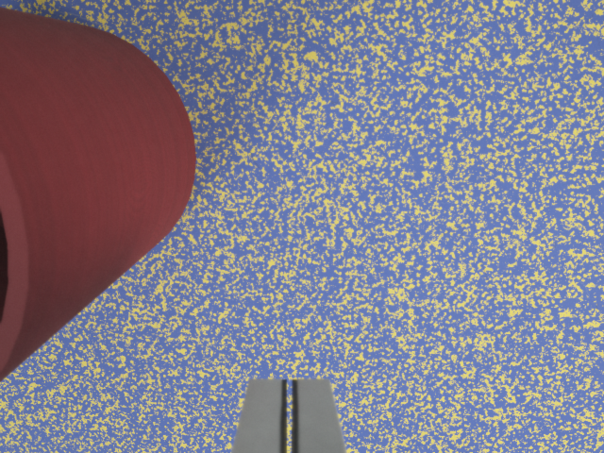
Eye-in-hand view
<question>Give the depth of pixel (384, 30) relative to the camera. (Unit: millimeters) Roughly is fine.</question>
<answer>Roughly 154 millimetres.</answer>
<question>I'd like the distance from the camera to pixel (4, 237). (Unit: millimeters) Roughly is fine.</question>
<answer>171 millimetres, roughly.</answer>
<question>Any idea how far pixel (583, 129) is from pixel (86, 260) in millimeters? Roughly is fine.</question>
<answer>Roughly 138 millimetres in a straight line.</answer>
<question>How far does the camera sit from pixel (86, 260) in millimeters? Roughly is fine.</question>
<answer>99 millimetres.</answer>
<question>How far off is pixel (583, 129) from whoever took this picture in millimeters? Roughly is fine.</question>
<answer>About 157 millimetres.</answer>
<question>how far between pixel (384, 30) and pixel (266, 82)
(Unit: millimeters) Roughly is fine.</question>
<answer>I'd say 37 millimetres.</answer>
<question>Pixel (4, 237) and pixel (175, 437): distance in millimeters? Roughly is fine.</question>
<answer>I'd say 89 millimetres.</answer>
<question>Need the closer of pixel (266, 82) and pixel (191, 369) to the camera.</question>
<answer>Pixel (266, 82) is in front.</answer>
